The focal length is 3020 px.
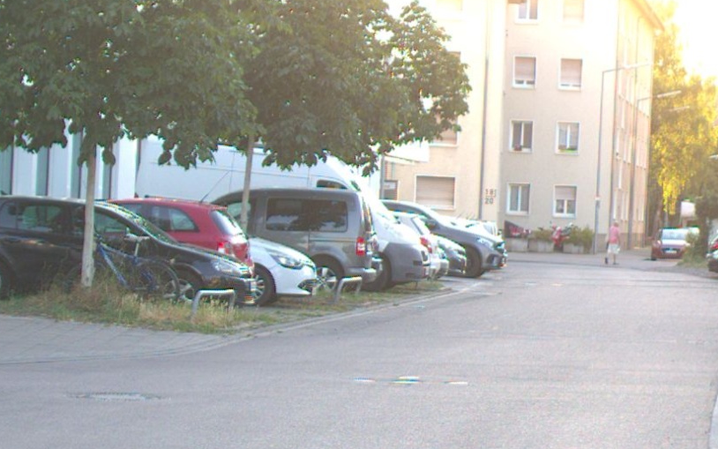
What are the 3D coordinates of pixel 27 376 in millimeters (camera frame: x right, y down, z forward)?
(-3017, 1378, 27647)

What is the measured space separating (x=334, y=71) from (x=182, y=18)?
29.1ft

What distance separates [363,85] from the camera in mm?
46535

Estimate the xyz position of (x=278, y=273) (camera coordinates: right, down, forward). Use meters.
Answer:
(-1.16, 0.69, 43.64)

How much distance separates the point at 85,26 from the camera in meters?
36.4

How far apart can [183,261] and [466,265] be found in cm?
2236

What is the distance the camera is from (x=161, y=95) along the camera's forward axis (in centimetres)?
3699

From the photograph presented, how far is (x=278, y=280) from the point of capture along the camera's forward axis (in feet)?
133

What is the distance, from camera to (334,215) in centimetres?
5012

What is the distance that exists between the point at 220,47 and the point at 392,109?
1131cm

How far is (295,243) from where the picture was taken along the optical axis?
149 feet

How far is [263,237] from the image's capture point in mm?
43055

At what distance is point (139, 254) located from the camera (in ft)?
127

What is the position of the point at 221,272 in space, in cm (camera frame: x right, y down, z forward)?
(-181, 62, 3983)

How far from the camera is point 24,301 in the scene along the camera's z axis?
38828 millimetres
